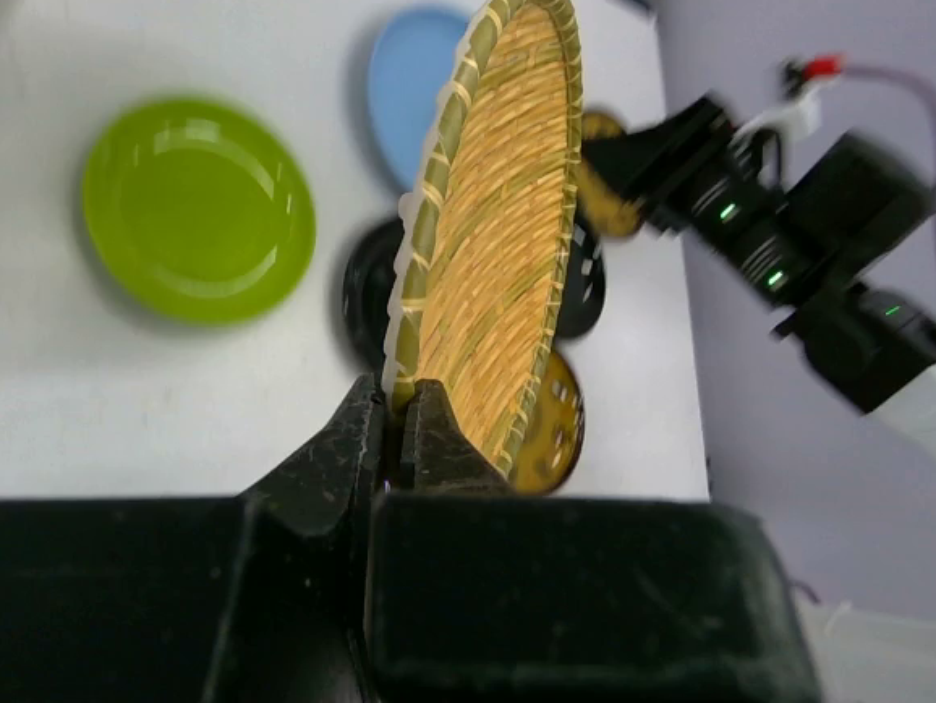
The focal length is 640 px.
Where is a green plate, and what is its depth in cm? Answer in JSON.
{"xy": [196, 200], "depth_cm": 39.3}
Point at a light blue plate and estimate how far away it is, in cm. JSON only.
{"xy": [412, 62], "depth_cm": 52.4}
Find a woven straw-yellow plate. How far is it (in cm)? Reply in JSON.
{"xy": [488, 209], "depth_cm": 18.7}
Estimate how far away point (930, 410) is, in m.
0.374
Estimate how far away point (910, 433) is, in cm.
38.6
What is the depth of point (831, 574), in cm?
74.0
